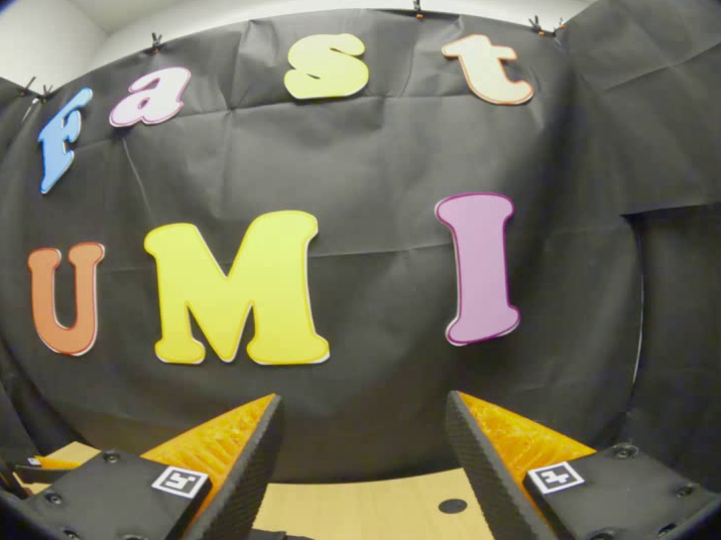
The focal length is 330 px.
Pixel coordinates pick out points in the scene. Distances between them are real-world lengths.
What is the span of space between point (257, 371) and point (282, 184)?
0.468 m

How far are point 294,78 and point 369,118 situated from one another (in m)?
0.287

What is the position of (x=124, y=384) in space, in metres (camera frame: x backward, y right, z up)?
(-0.575, -0.560, -0.310)

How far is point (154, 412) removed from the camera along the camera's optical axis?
0.576 meters

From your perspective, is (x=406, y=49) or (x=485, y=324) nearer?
(x=485, y=324)

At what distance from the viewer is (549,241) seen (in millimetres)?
661

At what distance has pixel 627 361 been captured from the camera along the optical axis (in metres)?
0.608

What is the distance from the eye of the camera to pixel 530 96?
0.730m

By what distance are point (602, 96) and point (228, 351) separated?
131.1cm

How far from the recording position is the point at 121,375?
1.898ft

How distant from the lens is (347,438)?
0.635 meters

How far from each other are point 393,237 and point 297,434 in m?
0.533

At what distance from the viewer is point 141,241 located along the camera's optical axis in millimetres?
668

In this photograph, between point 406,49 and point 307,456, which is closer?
point 307,456

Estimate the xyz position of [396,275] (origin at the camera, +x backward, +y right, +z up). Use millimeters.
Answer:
(-648, 73, -13)

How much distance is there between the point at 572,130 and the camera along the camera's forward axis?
0.705 meters

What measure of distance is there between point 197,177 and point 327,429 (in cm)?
74.3

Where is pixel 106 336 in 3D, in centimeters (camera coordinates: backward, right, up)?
(-59.9, -62.1, -18.8)

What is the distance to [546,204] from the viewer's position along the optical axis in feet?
2.200

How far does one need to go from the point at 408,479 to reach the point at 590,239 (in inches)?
31.12
